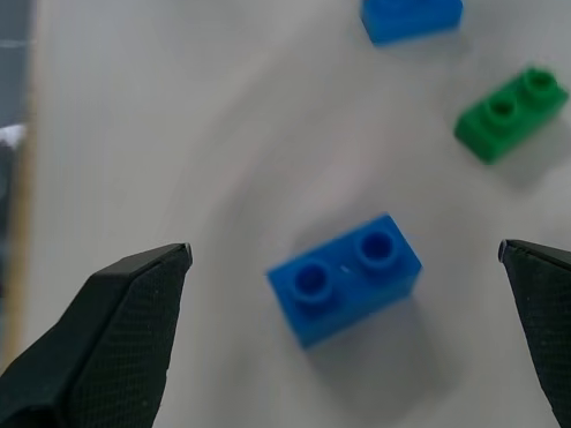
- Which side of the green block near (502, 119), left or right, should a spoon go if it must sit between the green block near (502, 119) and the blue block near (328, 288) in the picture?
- left
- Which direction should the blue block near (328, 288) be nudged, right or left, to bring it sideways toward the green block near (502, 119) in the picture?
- right
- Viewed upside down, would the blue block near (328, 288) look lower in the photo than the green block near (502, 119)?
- no
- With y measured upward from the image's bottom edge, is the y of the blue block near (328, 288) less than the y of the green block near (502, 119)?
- yes
